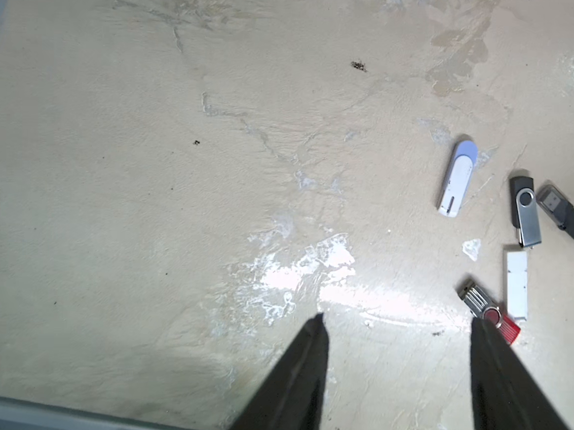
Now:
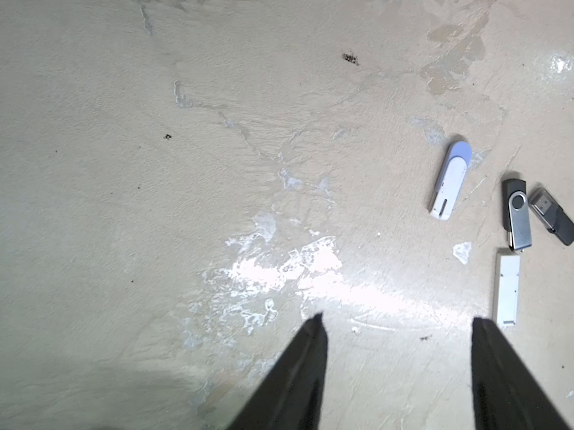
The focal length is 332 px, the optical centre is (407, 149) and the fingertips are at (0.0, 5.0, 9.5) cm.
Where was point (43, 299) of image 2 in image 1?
[92, 288]
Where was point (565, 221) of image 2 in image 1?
out of view
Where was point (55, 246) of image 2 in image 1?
[102, 242]
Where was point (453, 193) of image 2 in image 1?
[460, 191]
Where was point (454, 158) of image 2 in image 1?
[459, 156]
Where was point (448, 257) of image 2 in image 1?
[458, 254]
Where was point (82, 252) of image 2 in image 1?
[124, 247]
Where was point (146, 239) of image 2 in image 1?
[178, 236]
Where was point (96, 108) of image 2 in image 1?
[136, 118]
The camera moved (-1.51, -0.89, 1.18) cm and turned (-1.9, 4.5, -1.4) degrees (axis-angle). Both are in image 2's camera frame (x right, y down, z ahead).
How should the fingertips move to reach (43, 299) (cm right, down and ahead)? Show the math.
Match in image 1: (92, 288)
Lens distortion: small
Corrected for the turn = (92, 288) rotated by (1.9, -4.5, 1.4) degrees = (40, 278)
Parallax in y = 278 - 299 = -21 px
Pixels from centre = 278 - 149 = 129 px
Depth = (focal length × move down - pixels from centre × move ahead) / parallax = (332 × (-0.89) - 129 × 1.18) / (-21) = (-295.48 - 152.22) / (-21) = -447.7 / (-21) = 21.3 cm
Right of the camera ≈ -23.5 cm
Down from the camera ≈ 9.1 cm
From the fingertips = (right, down, depth) - fingertips = (-23.5, 9.1, 21.3) - (0.0, 5.0, 9.5) = (-23.5, 4.1, 11.8) cm
Between the fingers? no
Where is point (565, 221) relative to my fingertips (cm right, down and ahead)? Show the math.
Match in image 1: out of view, so can't triangulate
Estimated depth ≈ 28.2 cm
Right of the camera ≈ 13.4 cm
Down from the camera ≈ 5.7 cm
From the fingertips = (right, down, depth) - fingertips = (13.4, 5.7, 28.2) - (0.0, 5.0, 9.5) = (13.4, 0.7, 18.7) cm
Between the fingers? no
